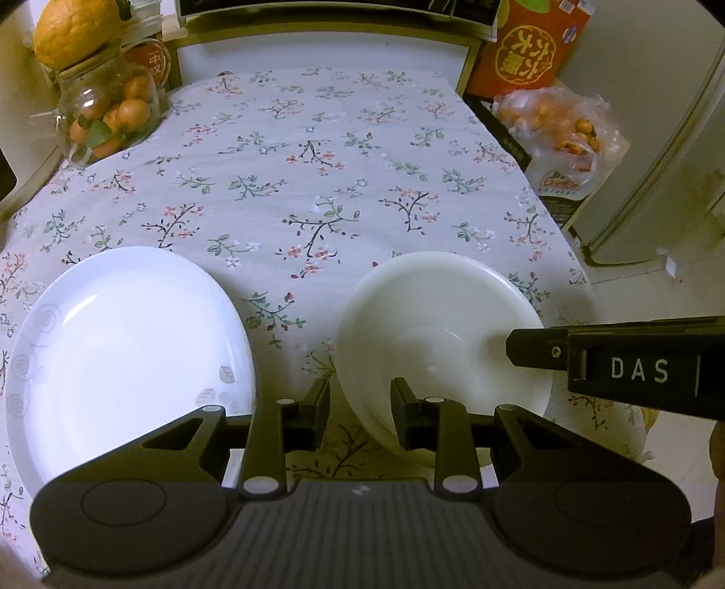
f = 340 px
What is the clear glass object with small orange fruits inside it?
A glass jar

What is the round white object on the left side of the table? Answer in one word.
Plate

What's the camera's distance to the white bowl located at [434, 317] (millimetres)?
184 mm

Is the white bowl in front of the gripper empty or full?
It is empty

